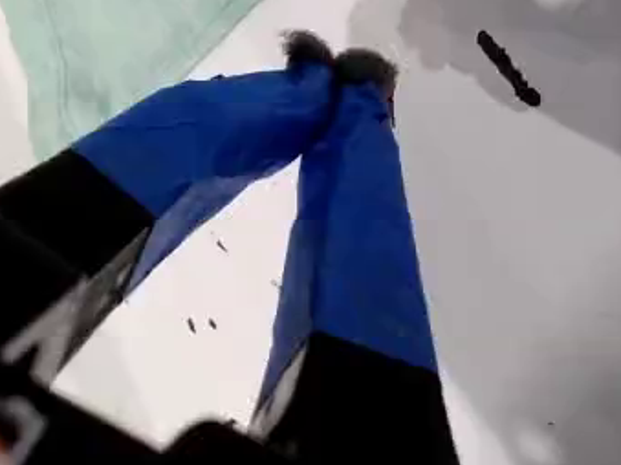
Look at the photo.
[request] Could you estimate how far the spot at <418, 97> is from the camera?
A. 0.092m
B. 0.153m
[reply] B.
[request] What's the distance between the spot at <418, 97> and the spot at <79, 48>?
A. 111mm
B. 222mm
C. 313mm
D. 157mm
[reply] A.
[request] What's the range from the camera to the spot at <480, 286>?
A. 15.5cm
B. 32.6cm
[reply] A.
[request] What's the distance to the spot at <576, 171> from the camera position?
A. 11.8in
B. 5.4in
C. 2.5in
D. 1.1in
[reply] B.
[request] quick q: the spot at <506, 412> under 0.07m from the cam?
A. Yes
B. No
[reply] B.
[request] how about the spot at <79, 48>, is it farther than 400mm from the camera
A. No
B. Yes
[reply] A.
